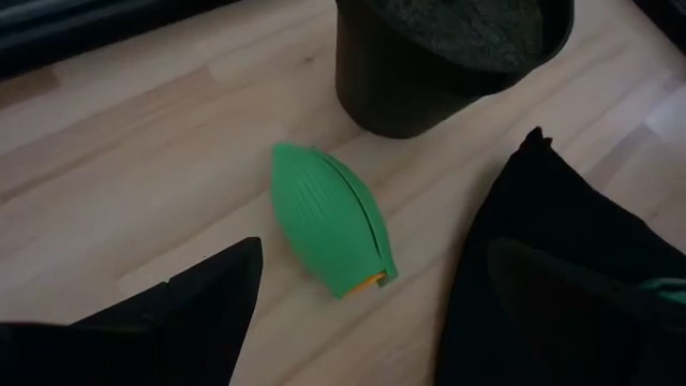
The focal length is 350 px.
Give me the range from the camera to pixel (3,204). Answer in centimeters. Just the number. 17.0
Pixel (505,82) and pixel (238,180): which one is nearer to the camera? pixel (505,82)
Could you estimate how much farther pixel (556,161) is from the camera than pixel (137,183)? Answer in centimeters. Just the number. 4.7
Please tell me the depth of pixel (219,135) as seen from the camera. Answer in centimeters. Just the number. 20.8
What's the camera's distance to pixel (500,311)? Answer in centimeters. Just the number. 20.7
